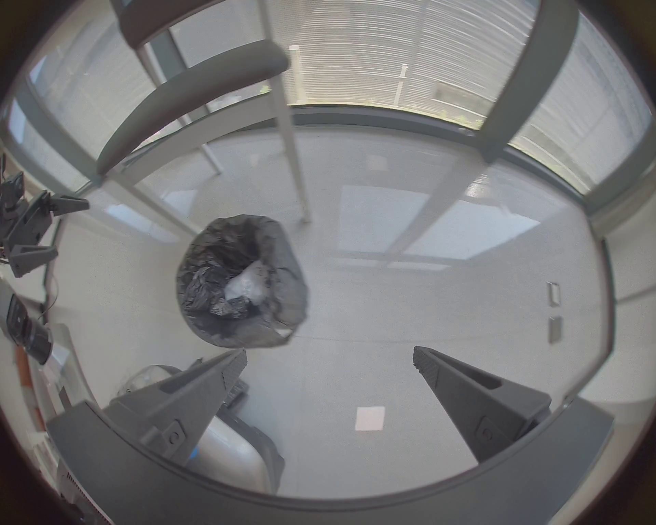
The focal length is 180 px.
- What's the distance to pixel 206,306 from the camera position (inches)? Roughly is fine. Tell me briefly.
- Seen from the camera, pixel 206,306 lies at a depth of 12 in.
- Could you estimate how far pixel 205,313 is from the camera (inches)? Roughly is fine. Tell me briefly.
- From where the picture was taken, pixel 205,313 is about 11 in away.
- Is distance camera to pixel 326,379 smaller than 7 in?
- no
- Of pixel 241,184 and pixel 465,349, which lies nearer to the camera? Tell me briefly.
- For pixel 241,184 versus pixel 465,349, closer to the camera is pixel 465,349.
